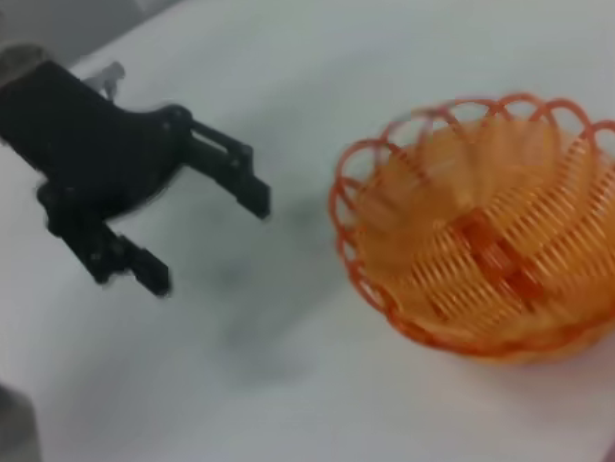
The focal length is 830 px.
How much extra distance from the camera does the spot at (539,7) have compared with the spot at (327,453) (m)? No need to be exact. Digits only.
0.19
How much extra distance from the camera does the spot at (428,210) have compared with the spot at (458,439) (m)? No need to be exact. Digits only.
0.09
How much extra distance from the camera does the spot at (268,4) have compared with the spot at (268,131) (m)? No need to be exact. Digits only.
0.17
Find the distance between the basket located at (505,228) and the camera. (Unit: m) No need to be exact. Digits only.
0.38
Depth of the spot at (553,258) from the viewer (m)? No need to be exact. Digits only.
0.35
